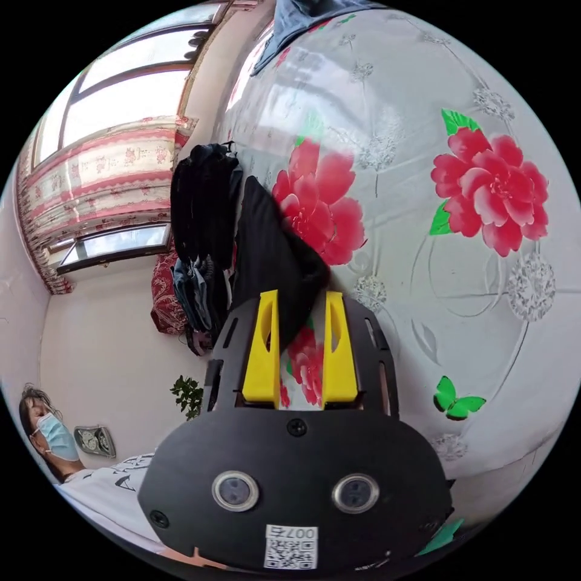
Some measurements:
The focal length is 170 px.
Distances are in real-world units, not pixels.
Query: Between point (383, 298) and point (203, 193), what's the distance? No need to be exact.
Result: 63 cm
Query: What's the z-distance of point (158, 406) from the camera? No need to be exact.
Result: 118 cm
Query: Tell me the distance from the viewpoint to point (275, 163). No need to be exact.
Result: 29 cm
